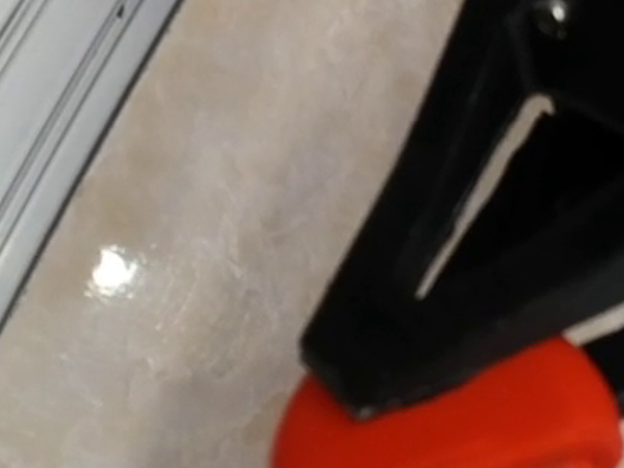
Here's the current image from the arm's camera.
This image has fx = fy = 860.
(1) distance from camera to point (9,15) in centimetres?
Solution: 28.1
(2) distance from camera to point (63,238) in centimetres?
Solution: 29.2
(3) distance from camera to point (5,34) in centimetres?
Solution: 28.1
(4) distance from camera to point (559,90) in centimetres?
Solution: 13.2
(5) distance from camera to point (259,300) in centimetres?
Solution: 33.2
